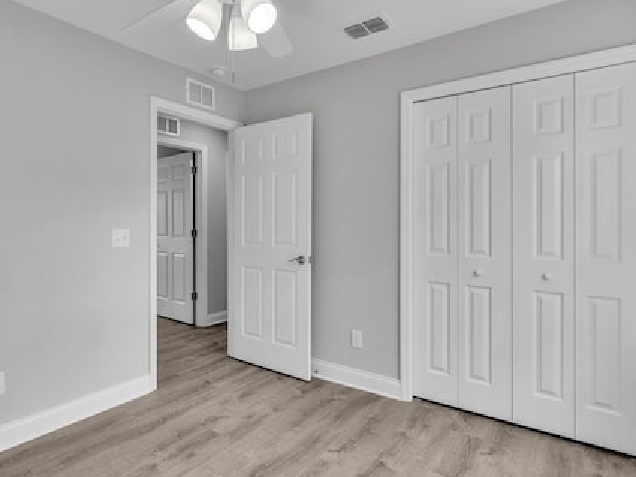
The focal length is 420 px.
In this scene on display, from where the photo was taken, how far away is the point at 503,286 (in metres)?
2.47

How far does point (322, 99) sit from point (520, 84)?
1.34 metres

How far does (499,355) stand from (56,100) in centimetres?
296

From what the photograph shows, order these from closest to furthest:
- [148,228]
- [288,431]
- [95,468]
[95,468] < [288,431] < [148,228]

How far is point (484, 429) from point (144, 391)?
2.14m

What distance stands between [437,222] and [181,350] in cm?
253

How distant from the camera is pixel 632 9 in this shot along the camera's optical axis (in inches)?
83.0

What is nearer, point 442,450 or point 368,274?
point 442,450

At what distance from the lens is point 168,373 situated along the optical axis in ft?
10.5

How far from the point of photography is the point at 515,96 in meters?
2.40

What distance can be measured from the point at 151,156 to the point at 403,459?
2396mm

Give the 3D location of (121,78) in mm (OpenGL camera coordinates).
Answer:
(-1284, 1046, -2651)

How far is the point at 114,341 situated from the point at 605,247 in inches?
113

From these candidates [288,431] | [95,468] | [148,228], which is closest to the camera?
[95,468]

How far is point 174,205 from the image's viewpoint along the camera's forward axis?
4.87 metres

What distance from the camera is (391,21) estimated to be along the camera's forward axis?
243 centimetres

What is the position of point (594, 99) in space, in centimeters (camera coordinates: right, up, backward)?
(140, 71, -220)

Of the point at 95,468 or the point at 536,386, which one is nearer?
the point at 95,468

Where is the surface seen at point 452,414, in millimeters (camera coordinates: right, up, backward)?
(807, -1066, -2602)

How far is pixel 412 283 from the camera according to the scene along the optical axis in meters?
2.78

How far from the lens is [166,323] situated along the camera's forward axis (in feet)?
15.6

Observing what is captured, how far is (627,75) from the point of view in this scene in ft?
6.94

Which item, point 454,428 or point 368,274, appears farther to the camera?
point 368,274
